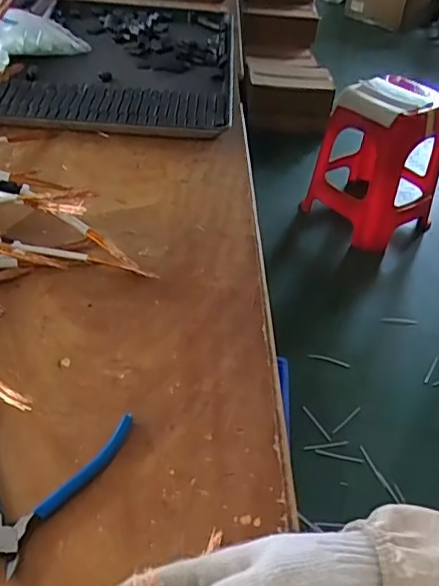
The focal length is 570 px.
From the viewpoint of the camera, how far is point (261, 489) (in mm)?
435

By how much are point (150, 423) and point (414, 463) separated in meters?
1.215

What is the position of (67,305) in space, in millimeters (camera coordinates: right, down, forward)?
(-153, 12, 571)

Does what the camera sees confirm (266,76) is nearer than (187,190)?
No

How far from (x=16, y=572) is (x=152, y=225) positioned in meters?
0.400

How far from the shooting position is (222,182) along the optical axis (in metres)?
0.748

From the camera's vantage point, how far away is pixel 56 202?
600 mm

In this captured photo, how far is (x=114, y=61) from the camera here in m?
1.023

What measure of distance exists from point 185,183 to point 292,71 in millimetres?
1948

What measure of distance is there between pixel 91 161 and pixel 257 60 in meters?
1.920

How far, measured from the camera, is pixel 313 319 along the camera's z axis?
159.8 cm

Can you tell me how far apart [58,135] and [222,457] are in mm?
568

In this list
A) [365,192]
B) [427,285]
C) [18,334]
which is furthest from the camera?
[365,192]

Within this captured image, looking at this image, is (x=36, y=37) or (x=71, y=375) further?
(x=36, y=37)

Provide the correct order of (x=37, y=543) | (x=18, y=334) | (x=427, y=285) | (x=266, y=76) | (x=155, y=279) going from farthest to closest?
1. (x=266, y=76)
2. (x=427, y=285)
3. (x=155, y=279)
4. (x=18, y=334)
5. (x=37, y=543)

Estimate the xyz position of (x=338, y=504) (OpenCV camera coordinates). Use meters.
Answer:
(0.258, 0.457, 1.225)

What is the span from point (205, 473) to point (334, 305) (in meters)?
1.288

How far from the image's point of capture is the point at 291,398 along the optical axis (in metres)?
1.355

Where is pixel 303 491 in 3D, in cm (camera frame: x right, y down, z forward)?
(18.3, 43.2, 123.6)

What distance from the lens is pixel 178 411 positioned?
1.592ft

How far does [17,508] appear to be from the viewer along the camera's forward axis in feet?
1.338

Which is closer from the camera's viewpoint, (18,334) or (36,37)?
(18,334)

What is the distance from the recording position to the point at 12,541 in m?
0.383
